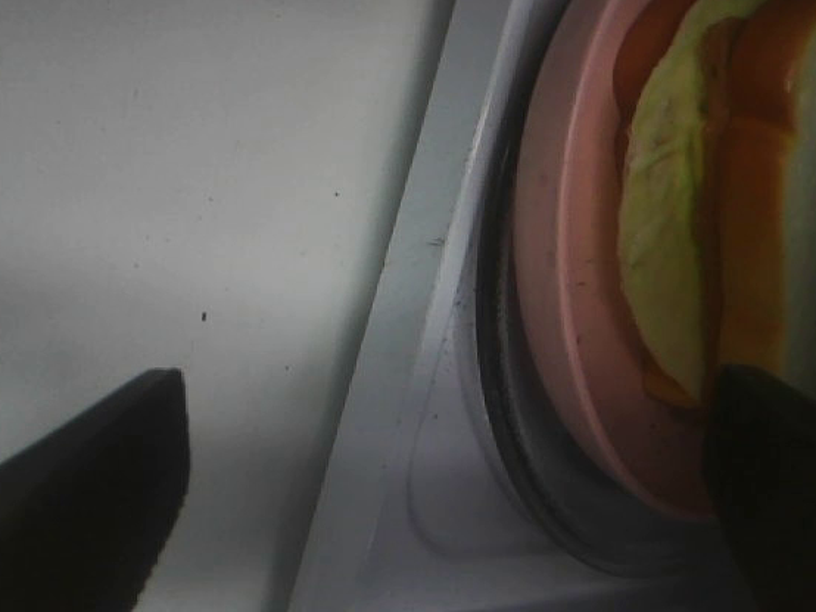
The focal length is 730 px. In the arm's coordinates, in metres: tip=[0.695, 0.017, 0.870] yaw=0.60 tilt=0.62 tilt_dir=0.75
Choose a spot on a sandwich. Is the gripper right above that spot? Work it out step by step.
Sandwich: at (803, 170)
Where the gripper would land: (199, 240)
Error right in the picture ≈ 0.145 m
Error up in the picture ≈ 0.022 m
Picture right, in the arm's axes = (cos(yaw), sin(yaw)) = (cos(0.60), sin(0.60)) = (0.825, 0.565)
Picture up, in the arm's axes = (-sin(yaw), cos(yaw)) = (-0.565, 0.825)
Move = error right × picture right + error up × picture up = 0.145 × (0.825, 0.565) + 0.022 × (-0.565, 0.825) = (0.107, 0.100) m
New position = tip + move = (0.695, 0.017) + (0.107, 0.100) = (0.802, 0.117) m
Distance to move = √(0.107² + 0.100²) = 0.146 m
Lined up (within 0.02 m)? 0.146 ≥ 0.02, so no
